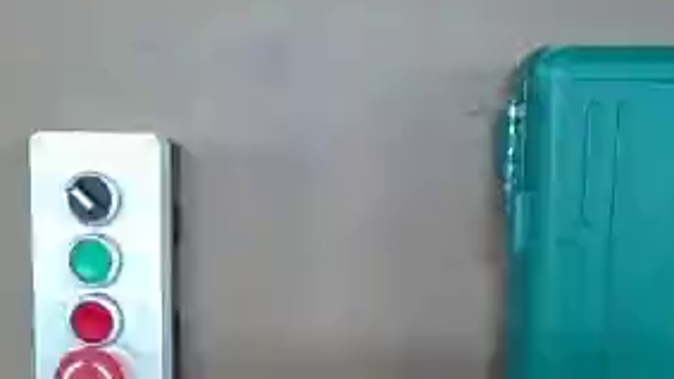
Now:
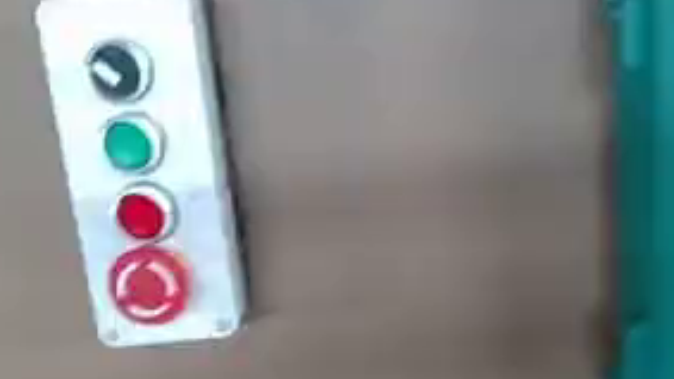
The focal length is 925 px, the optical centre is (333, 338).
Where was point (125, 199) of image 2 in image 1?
[80, 305]
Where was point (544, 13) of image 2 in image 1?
[455, 198]
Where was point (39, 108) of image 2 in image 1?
[15, 220]
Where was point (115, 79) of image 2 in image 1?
[89, 205]
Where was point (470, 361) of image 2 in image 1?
out of view
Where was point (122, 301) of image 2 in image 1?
out of view
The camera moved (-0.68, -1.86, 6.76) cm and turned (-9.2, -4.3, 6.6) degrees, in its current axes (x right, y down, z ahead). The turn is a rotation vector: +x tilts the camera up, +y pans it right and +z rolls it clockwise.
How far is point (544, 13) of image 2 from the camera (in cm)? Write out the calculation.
Match in image 1: (455, 198)
Lens distortion: small
Without the rotation = (455, 198) rotated by (9.2, 4.3, -6.6) degrees = (506, 20)
Parallax in x = 506 - 544 = -38 px
Pixels from centre = 506 - 333 = 173 px
Depth = (focal length · move right - pixels from centre · move ahead) / parallax = (925 · (-0.68) - 173 · 6.76) / (-38) = (-629 - 1169.48) / (-38) = -1798.48 / (-38) = 47.3 cm
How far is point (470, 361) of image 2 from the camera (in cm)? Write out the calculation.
Match in image 1: out of view, so can't triangulate
Depth ≈ 53.5 cm
